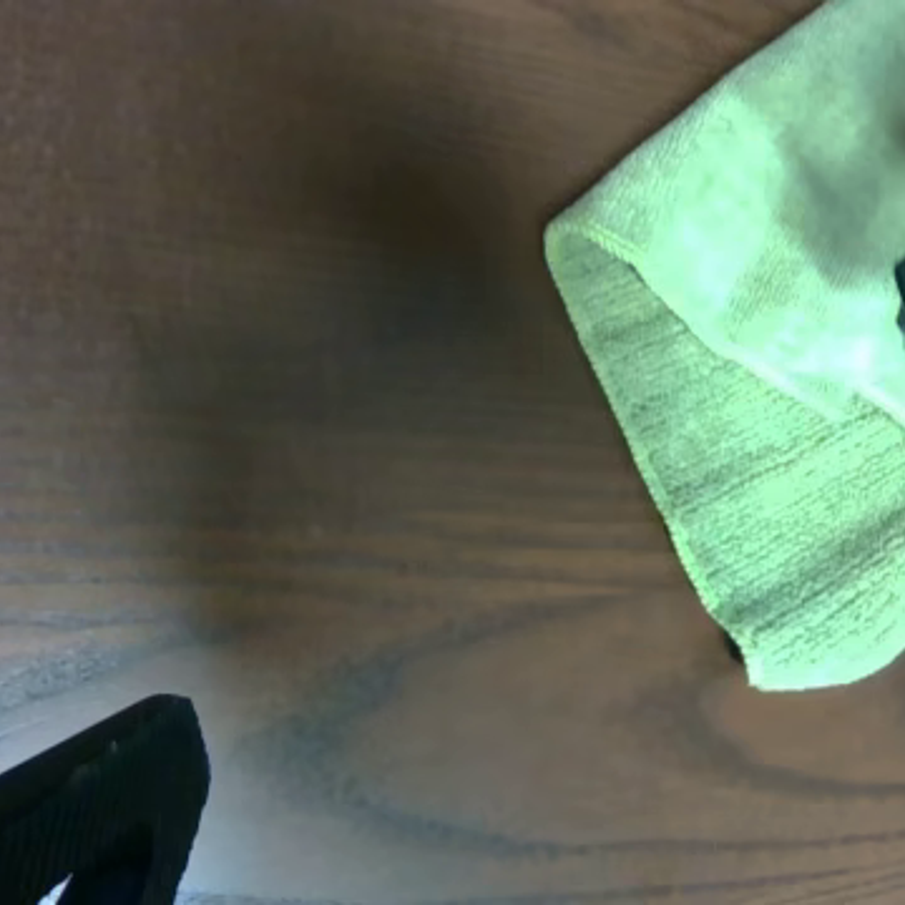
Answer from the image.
Would lining up on the cloth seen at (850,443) mean heading right? -> yes
Guess how far the cloth is from the lens. Give it in inches. -> 11.1 inches
